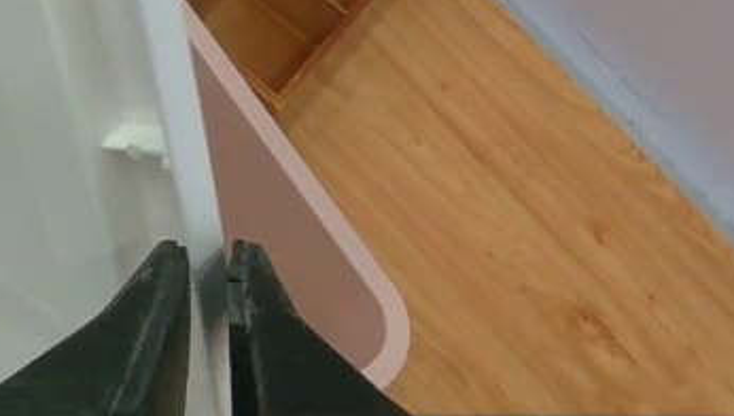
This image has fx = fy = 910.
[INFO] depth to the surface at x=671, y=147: 72.3 centimeters
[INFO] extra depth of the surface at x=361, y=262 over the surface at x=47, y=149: 26.9 centimeters
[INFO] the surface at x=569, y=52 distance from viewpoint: 71.8 centimeters
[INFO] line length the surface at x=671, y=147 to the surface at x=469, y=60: 17.1 centimeters
